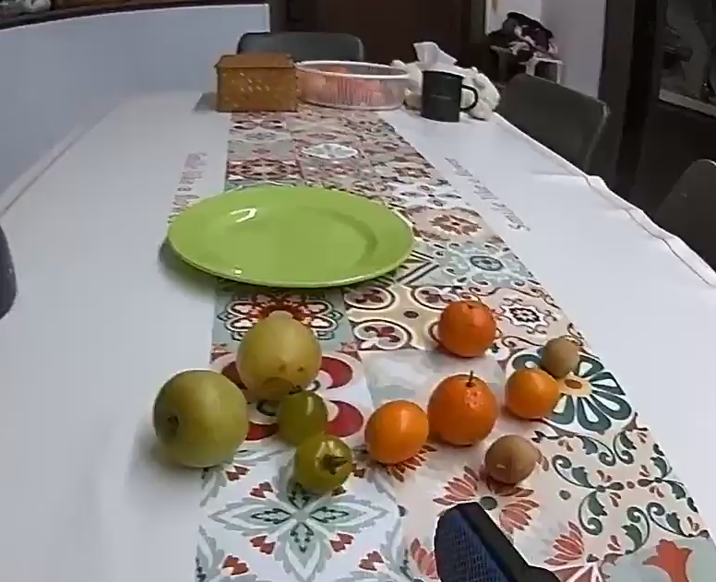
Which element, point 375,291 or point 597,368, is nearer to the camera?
point 597,368

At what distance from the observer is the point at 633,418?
1.150 feet

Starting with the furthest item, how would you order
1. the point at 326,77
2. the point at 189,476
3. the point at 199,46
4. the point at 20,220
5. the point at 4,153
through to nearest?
the point at 199,46
the point at 4,153
the point at 326,77
the point at 20,220
the point at 189,476

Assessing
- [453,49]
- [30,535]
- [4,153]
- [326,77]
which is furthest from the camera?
[453,49]

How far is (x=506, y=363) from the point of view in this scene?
1.273 ft

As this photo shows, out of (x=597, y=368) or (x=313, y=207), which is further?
(x=313, y=207)

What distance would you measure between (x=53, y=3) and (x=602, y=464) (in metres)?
2.459

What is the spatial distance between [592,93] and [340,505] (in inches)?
86.09

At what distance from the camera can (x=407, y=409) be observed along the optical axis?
29.2 cm

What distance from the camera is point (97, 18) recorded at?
178.0 cm

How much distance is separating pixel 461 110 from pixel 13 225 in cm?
90.6

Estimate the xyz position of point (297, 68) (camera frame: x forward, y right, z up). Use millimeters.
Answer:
(1140, -106, 471)

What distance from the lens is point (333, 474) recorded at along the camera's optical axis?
260mm

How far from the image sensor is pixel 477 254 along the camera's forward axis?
543mm

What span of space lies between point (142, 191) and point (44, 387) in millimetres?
369

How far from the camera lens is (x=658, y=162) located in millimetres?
2030

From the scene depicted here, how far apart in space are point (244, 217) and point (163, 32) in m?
1.686

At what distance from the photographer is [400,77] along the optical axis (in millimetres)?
1123

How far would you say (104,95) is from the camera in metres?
1.917

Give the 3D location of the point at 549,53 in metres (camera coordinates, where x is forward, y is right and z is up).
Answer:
(2.171, 0.861, 0.992)

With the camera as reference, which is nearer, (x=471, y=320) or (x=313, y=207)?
(x=471, y=320)

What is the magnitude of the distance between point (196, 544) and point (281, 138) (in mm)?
734

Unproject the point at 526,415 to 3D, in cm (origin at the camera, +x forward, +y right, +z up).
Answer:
(32.9, 10.5, -7.1)
